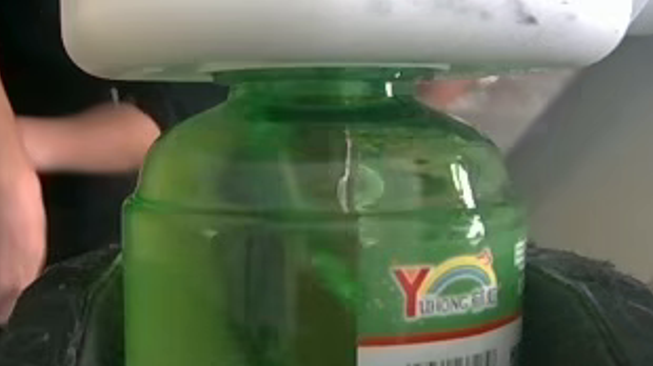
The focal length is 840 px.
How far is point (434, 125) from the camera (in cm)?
7.7
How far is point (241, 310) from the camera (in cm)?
7.7
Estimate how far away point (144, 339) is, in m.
0.08
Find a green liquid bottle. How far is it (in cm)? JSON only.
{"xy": [325, 234], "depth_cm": 7.3}
